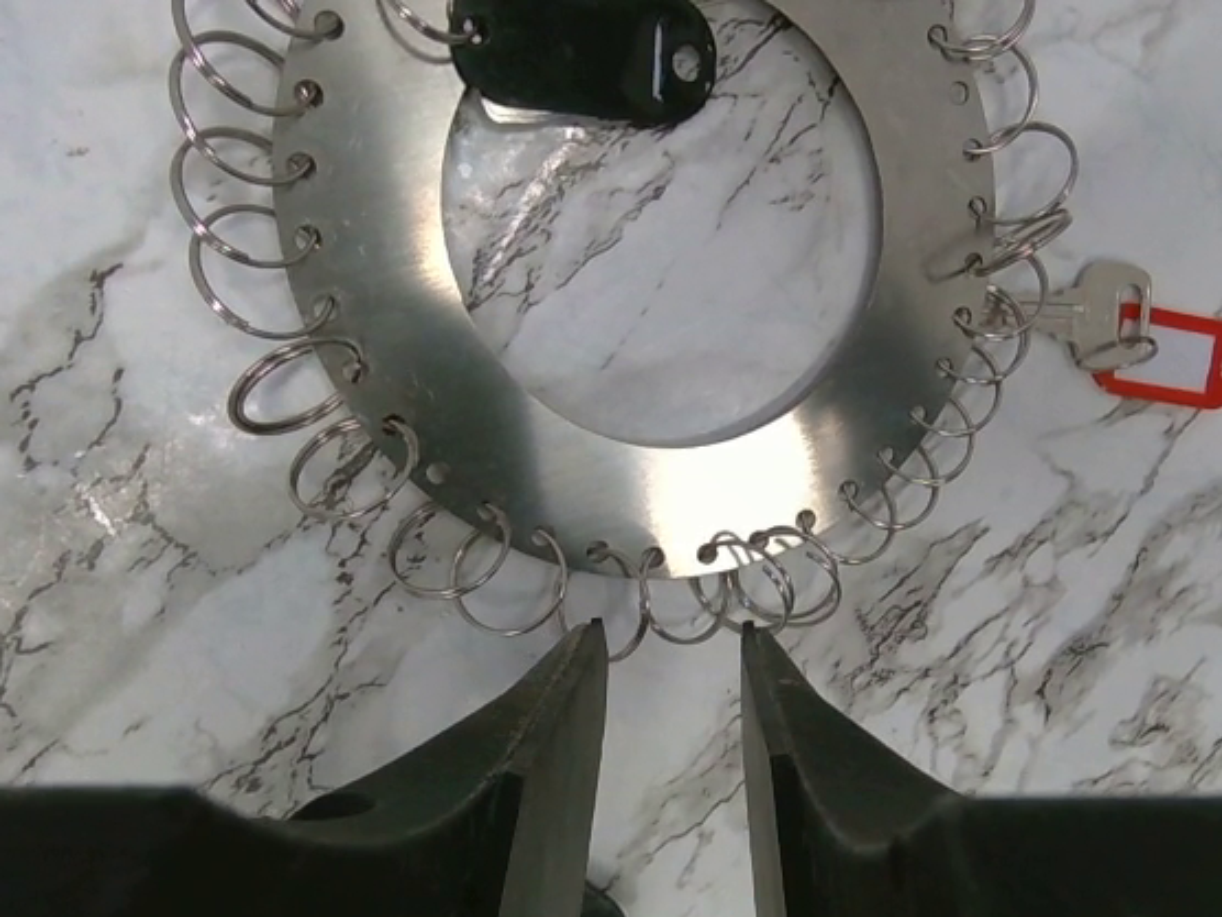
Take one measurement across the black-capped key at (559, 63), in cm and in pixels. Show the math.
Physical size ~ 4.8 cm
Edge pixels: (453, 63), (715, 63)
Size in the image = 715 - 453 = 262 px
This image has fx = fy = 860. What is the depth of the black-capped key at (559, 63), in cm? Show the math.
Depth = focal length * physical size / size in the image = 860 * 4.8 / 262 = 15.8 cm
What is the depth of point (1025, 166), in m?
0.188
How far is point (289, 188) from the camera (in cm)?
14.3
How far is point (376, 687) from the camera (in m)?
0.169
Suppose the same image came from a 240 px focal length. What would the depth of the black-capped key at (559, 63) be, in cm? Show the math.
Depth = focal length * physical size / size in the image = 240 * 4.8 / 262 = 4.4 cm
